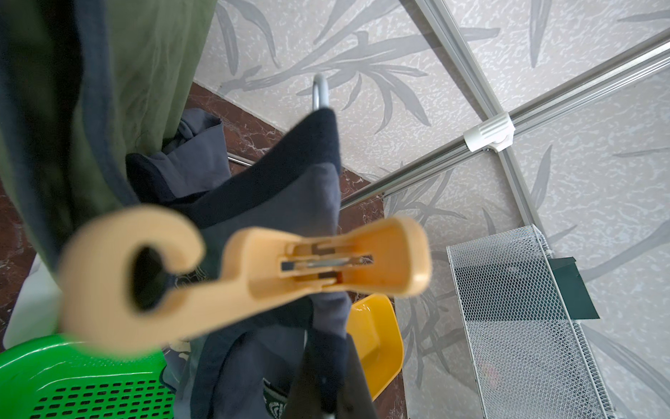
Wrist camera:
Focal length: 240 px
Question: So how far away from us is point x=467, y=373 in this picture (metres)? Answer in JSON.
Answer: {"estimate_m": 0.599}

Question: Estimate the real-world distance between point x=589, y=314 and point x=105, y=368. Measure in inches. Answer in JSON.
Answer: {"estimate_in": 30.2}

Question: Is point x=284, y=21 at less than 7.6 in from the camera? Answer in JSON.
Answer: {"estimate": false}

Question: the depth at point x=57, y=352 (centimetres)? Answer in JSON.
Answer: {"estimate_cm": 22.8}

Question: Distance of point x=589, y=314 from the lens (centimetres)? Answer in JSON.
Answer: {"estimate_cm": 46.2}

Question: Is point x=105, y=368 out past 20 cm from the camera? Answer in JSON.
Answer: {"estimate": true}

